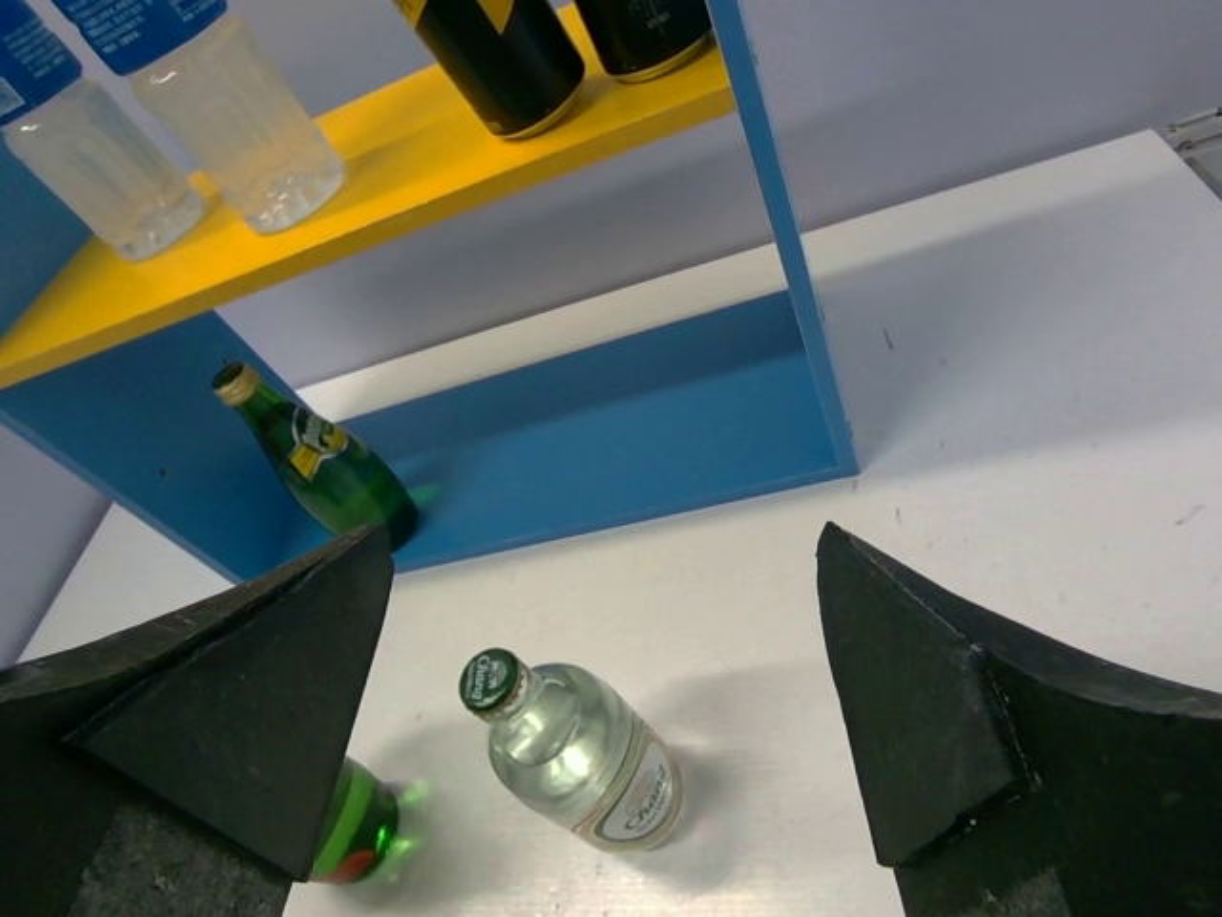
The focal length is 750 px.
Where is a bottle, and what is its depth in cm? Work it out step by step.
Location: (575, 753)
Edges: (519, 799), (621, 697)
Size in pixels = sqrt((621 - 519)**2 + (799 - 697)**2) = 144 px
Actual size ~ 6.2 cm
Distance = focal length * actual size / size in pixels = 750 * 6.2 / 144 = 32.3 cm
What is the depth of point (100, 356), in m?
0.538
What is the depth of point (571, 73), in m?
0.340
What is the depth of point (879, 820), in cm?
11.1
